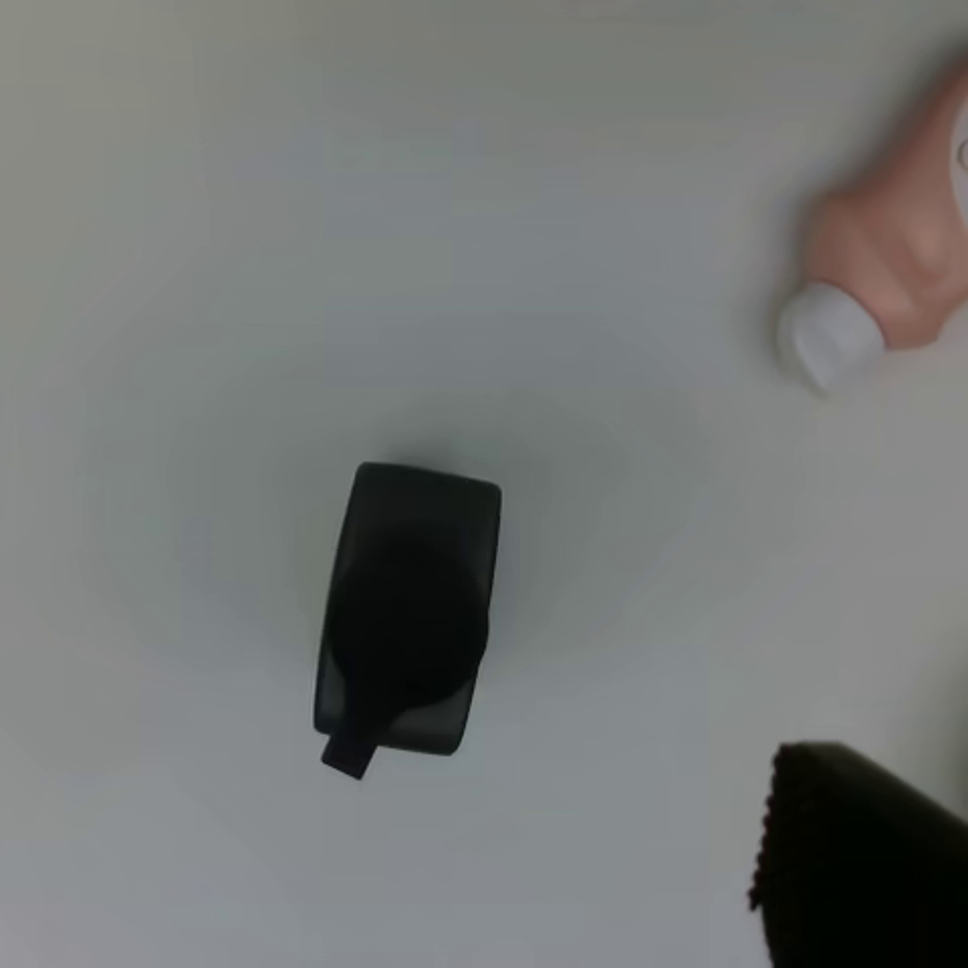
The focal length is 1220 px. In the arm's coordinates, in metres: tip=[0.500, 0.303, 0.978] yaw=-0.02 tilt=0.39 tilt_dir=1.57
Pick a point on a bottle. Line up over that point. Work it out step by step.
Bottle: at (884, 291)
Going straight down, the gripper lands at: (353, 640)
Gap right in the picture ≈ 0.148 m
Gap up in the picture ≈ 0.083 m
Picture right, in the arm's axes = (cos(yaw), sin(yaw)) = (cos(-0.02), sin(-0.02)) = (1.000, -0.020)
Picture up, in the arm's axes = (-sin(yaw), cos(yaw)) = (0.020, 1.000)
Move = gap right × picture right + gap up × picture up = 0.148 × (1.000, -0.020) + 0.083 × (0.020, 1.000) = (0.150, 0.080) m
New position = tip + move = (0.500, 0.303) + (0.150, 0.080) = (0.650, 0.383) m
Length of the move = √(0.150² + 0.080²) = 0.170 m
Lined up before the move (within 0.02 m)? 0.170 ≥ 0.02, so no
